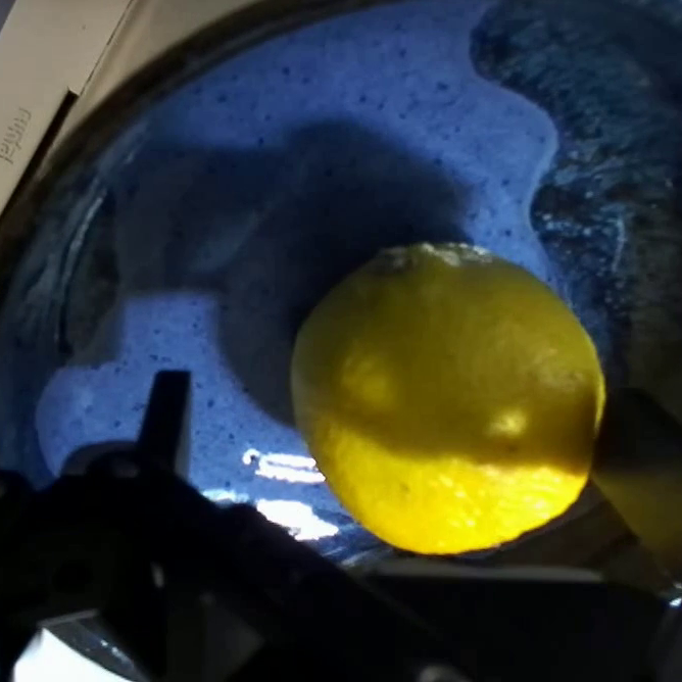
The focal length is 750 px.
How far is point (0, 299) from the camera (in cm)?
12.5
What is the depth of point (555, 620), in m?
0.089
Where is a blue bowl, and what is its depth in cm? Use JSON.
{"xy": [265, 100], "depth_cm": 15.4}
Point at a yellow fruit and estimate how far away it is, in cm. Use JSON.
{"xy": [448, 397], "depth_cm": 14.8}
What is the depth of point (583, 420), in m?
0.151
